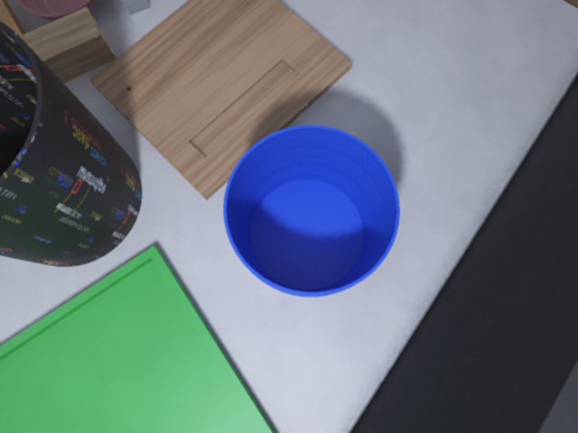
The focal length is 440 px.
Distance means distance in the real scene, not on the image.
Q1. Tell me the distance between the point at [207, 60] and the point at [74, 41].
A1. 4.7 in.

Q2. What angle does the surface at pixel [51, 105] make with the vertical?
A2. 0°.

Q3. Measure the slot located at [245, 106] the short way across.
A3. 0.9 in.

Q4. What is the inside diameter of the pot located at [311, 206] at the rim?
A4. 4.6 in.

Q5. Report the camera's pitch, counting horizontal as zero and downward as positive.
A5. 76°.

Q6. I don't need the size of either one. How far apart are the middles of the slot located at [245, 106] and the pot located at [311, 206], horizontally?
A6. 5.3 in.

